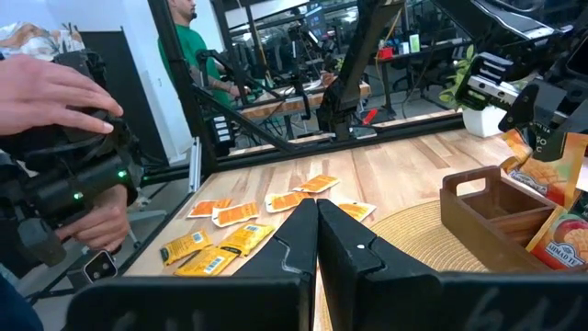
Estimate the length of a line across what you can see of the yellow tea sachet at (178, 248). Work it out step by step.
True size ~ 7.3 cm
Endpoints: (162, 257), (206, 235)
Apparent size = sqrt((206 - 162)**2 + (257 - 235)**2) = 49 px
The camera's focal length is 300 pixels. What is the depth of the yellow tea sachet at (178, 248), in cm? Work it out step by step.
Depth = focal length * true size / apparent size = 300 * 7.3 / 49 = 44.7 cm
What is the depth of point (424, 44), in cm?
397.7
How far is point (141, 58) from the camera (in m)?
3.234
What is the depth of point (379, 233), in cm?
39.8
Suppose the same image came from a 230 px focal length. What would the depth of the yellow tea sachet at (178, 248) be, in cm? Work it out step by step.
Depth = focal length * true size / apparent size = 230 * 7.3 / 49 = 34.3 cm
